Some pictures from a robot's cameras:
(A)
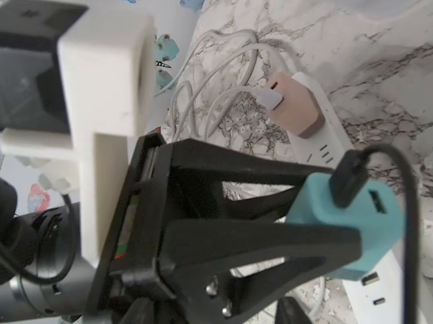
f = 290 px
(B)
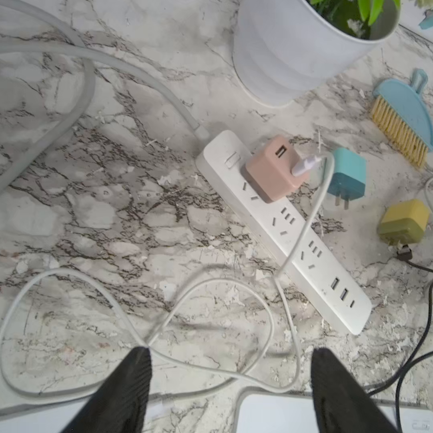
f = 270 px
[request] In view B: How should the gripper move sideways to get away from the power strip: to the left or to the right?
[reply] Left.
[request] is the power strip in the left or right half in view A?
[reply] Right.
